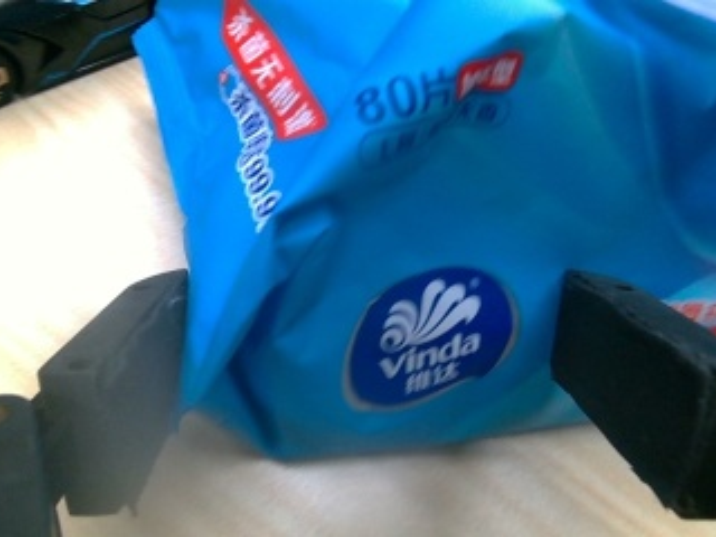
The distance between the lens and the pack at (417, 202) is 7.5 centimetres.
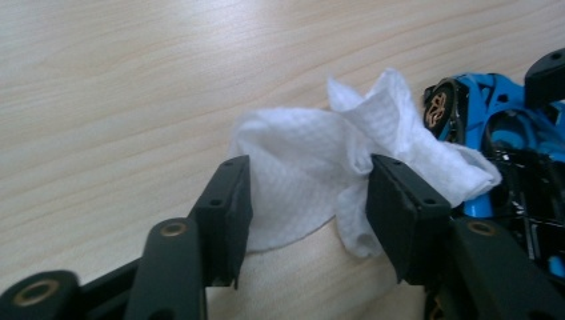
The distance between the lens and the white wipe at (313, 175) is 10.3 centimetres.
